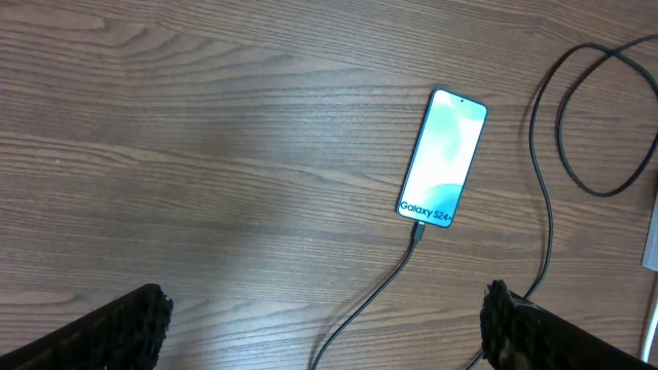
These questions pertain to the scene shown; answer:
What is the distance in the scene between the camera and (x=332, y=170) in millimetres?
388

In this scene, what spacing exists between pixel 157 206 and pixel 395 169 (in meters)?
0.270

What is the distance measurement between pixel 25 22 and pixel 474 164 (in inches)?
19.72

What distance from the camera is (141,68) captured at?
13.32 inches

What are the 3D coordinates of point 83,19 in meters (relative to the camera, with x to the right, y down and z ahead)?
(-0.241, -0.163, 0.324)

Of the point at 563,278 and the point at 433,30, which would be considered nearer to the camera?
the point at 433,30

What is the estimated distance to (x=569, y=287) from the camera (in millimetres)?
473

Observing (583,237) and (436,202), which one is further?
(583,237)

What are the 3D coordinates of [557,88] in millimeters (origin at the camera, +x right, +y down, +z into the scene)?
(295, -125, 429)

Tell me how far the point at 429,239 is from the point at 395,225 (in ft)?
0.166

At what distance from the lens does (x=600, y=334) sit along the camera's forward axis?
1.624 feet

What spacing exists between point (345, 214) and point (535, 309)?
1.052 ft

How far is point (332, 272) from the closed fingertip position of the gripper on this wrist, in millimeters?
317

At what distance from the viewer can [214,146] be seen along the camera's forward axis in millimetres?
361

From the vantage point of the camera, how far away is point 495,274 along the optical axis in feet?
1.467

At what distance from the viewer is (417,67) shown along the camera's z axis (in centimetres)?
39.1

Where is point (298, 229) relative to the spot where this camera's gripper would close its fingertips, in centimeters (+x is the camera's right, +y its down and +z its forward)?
(-3.5, 1.8, 29.4)

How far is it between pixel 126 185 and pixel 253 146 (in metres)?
0.138

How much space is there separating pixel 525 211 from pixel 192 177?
420 millimetres

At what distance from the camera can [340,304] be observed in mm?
411

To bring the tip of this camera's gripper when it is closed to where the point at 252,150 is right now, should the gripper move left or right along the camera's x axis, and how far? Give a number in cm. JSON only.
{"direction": "left", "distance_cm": 8.5}

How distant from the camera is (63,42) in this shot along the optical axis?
1.060 ft

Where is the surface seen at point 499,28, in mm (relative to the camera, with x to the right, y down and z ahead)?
(206, -192, 404)

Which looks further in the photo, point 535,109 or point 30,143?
point 535,109

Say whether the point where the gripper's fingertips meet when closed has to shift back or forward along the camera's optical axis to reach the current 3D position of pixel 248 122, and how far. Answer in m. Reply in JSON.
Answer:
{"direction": "forward", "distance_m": 0.269}

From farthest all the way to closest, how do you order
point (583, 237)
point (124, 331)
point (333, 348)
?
1. point (583, 237)
2. point (333, 348)
3. point (124, 331)

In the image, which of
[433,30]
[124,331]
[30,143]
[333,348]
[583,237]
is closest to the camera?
[124,331]
